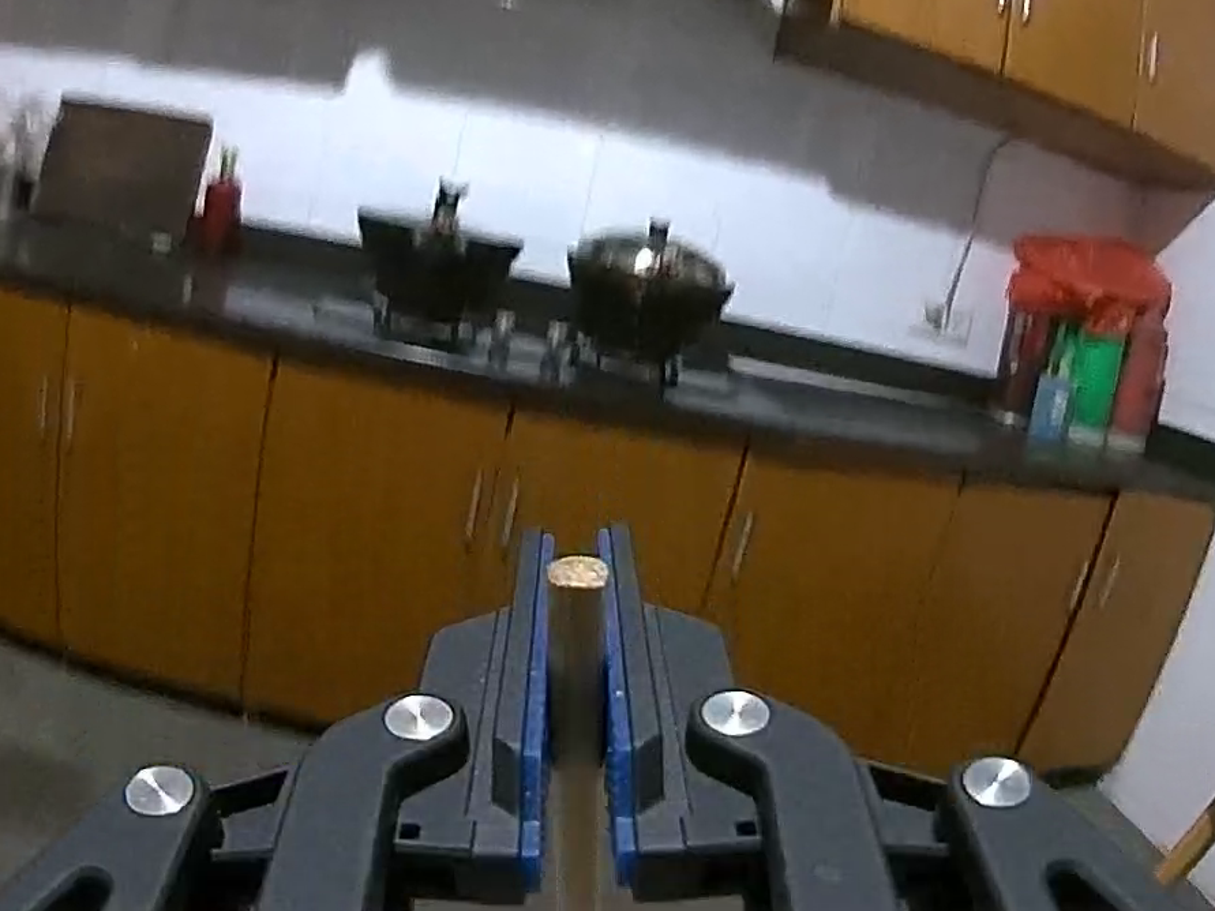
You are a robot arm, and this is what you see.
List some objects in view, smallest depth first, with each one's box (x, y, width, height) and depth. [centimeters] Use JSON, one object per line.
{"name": "wooden cabinet", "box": [57, 308, 214, 393], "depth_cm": 126.7}
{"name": "wooden cabinet", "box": [244, 360, 265, 363], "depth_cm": 131.1}
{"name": "wooden cabinet", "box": [477, 410, 266, 204], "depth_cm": 132.6}
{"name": "wooden cabinet", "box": [702, 454, 257, 302], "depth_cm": 138.4}
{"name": "wooden cabinet", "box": [875, 483, 236, 292], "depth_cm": 140.8}

